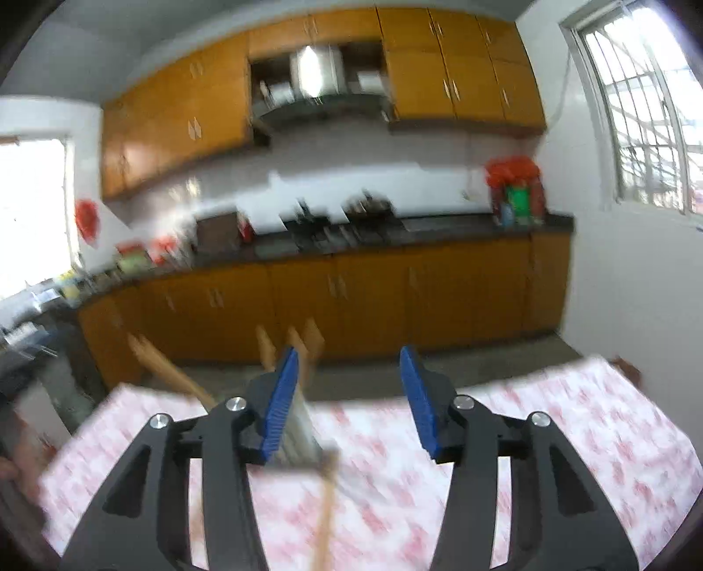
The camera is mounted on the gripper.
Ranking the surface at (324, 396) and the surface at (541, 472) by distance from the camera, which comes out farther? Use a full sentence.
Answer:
Between the surface at (324, 396) and the surface at (541, 472), the one lying at greater depth is the surface at (324, 396).
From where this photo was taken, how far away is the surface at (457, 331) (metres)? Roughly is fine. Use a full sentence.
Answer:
The z-distance from the camera to the surface at (457, 331) is 1.6 m.
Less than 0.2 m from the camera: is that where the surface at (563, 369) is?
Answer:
no
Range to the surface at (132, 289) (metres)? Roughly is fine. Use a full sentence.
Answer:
The distance from the camera to the surface at (132, 289) is 1.5 m.
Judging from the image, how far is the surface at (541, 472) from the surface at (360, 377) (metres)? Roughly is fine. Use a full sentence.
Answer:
As the crow flies, the surface at (541, 472) to the surface at (360, 377) is 1.6 m.
